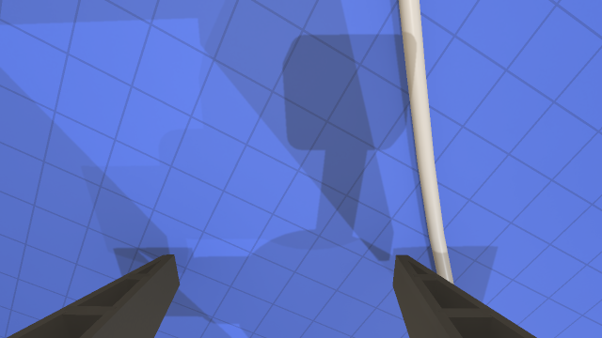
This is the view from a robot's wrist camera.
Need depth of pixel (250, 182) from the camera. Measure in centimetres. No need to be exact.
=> 11 centimetres
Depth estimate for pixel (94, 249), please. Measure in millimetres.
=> 119 millimetres
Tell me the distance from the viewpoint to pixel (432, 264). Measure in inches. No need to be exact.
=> 5 inches
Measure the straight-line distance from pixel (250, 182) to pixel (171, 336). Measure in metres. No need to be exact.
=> 0.09 metres
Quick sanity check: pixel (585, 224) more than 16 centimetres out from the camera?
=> no
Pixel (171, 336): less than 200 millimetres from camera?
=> yes
